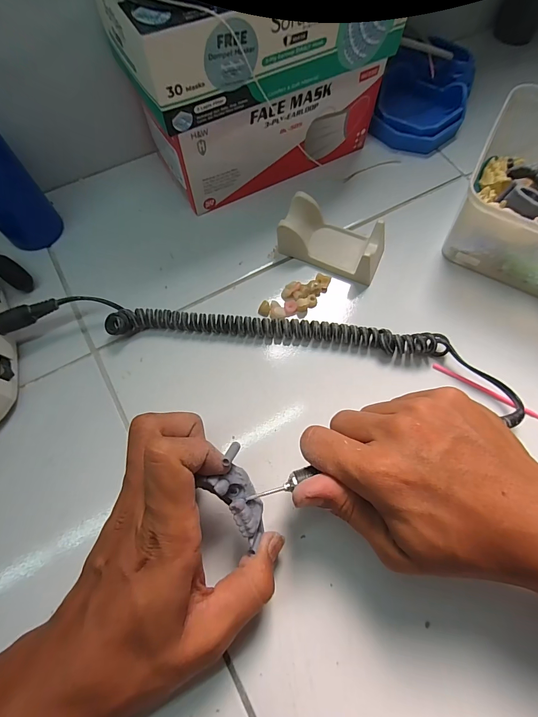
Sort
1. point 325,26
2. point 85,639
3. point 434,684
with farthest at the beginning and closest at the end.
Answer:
1. point 325,26
2. point 434,684
3. point 85,639

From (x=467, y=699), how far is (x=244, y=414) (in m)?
0.219

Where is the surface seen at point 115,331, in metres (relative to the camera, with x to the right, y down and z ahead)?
(-0.122, -0.022, 0.275)

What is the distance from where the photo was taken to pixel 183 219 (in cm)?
33.6

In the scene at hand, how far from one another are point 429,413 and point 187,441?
0.443ft

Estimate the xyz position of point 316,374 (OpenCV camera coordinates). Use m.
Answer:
(0.038, 0.013, 0.278)

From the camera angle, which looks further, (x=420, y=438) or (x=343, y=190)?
(x=343, y=190)

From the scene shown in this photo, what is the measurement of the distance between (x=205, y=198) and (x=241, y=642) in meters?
0.347

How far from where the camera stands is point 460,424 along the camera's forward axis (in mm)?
190

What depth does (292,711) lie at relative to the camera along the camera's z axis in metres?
0.197

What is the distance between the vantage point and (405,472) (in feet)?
0.570

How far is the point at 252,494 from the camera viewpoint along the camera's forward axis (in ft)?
0.697

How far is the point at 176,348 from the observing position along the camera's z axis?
28.6 cm

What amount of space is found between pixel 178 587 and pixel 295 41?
0.346 metres

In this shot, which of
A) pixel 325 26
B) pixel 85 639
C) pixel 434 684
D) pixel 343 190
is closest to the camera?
pixel 85 639

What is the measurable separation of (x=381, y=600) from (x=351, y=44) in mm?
395

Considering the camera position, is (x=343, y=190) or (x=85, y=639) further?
(x=343, y=190)

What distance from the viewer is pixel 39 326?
288 mm

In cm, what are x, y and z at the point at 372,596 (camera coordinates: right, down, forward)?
(6.5, 15.0, 21.5)

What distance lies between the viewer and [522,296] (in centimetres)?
30.6

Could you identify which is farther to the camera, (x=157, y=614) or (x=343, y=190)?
(x=343, y=190)

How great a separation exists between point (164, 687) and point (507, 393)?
28.1 cm

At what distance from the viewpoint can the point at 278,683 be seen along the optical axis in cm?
20.2
